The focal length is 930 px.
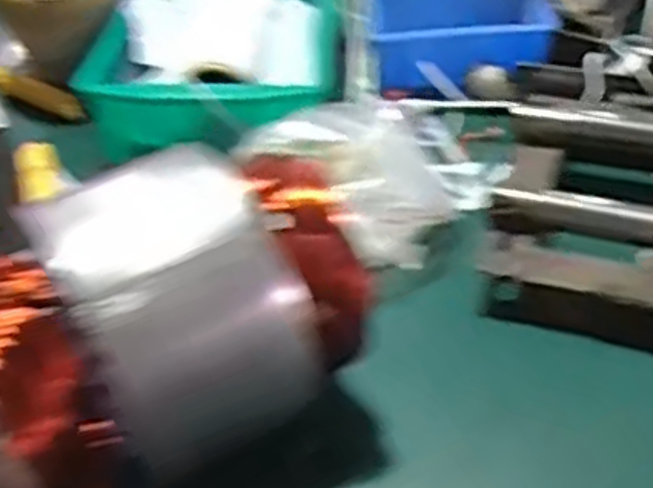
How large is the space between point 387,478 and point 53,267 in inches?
7.94

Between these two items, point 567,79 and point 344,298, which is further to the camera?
point 567,79

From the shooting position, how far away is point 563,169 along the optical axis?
0.649 metres

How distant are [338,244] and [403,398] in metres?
0.109

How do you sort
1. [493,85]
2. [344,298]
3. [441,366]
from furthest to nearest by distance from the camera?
1. [493,85]
2. [441,366]
3. [344,298]

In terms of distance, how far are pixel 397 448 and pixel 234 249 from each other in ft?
0.497

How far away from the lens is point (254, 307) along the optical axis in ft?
1.446

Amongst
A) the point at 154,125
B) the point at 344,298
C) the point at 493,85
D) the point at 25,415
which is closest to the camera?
the point at 25,415

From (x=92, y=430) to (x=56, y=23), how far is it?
1.278ft

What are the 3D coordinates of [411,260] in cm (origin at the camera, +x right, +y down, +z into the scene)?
(5.5, 1.0, 61.1)

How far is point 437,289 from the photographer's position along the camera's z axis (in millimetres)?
588

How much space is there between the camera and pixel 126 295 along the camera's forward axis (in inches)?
15.44

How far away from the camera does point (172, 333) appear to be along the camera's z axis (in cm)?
42.3

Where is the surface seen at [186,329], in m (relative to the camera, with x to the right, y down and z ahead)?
(-0.064, 0.039, 0.426)

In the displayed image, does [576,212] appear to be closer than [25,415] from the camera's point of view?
No

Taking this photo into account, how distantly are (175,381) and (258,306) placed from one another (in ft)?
0.170

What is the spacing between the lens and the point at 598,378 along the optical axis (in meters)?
0.530

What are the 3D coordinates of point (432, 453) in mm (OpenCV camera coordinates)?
(55, 109, 492)

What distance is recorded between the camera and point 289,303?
45.1 centimetres

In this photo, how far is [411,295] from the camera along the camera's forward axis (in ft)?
1.944

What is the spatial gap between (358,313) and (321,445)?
0.071 metres

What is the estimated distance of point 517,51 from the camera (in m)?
0.721

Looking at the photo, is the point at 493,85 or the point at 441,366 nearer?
the point at 441,366
